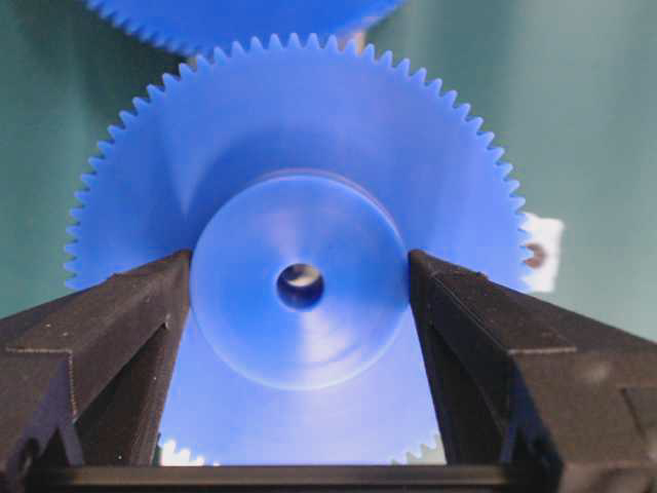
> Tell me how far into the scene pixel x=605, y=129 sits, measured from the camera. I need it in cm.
27.3cm
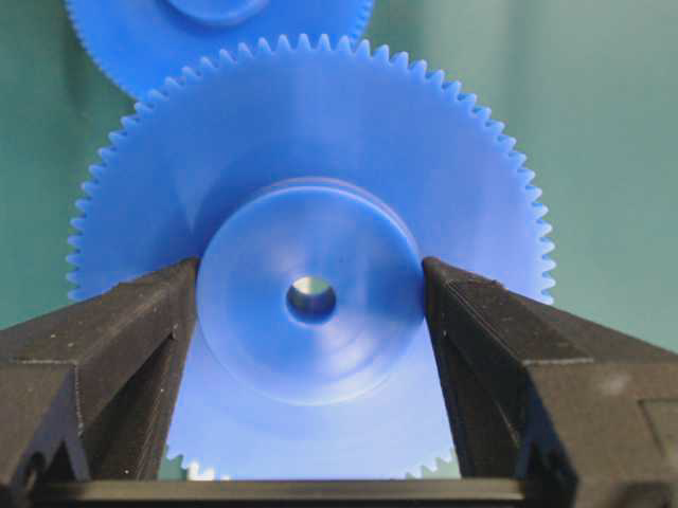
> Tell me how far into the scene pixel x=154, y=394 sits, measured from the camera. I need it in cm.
14.1cm
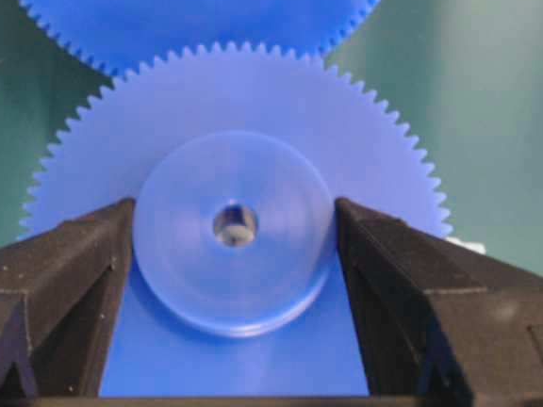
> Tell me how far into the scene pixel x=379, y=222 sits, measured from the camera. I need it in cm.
13.8cm
